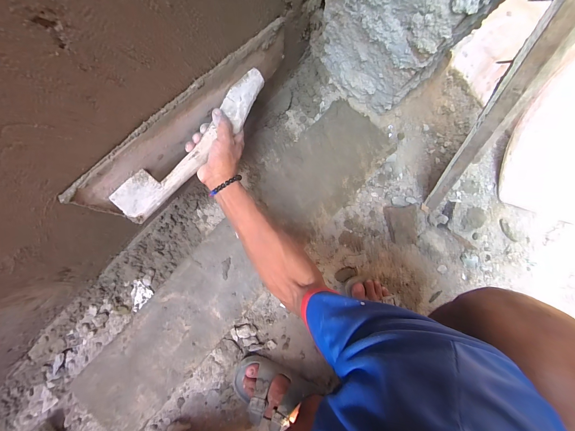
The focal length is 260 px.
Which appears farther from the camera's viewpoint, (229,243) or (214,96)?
(229,243)

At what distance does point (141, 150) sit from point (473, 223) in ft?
2.197

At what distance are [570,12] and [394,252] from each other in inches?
18.30

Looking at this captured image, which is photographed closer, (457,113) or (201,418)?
(201,418)

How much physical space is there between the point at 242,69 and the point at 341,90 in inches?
10.81

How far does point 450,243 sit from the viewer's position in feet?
2.007

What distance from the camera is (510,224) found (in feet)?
1.999

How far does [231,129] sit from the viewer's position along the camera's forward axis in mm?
425

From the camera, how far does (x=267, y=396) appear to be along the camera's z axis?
1.760 feet

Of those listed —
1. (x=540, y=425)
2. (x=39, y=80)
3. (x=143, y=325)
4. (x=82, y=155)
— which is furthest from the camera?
(x=143, y=325)

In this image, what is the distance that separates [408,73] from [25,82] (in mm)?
472

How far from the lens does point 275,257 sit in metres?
0.417

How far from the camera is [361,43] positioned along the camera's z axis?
1.451 feet

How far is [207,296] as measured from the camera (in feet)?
1.828

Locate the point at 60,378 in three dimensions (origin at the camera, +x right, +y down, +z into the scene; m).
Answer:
(-0.526, 0.378, 0.593)

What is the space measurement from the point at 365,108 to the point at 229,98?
1.072 feet

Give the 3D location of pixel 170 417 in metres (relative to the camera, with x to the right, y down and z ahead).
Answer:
(-0.260, 0.449, 0.568)

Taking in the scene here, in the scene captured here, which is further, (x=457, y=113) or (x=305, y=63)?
(x=457, y=113)

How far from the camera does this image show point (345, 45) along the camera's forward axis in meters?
0.476

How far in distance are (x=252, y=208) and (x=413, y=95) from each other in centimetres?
48.2

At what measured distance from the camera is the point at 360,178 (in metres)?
0.579

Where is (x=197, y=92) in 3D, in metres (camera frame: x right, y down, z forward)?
(-0.133, -0.183, 0.380)

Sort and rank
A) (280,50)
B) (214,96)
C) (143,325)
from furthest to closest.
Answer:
1. (143,325)
2. (280,50)
3. (214,96)
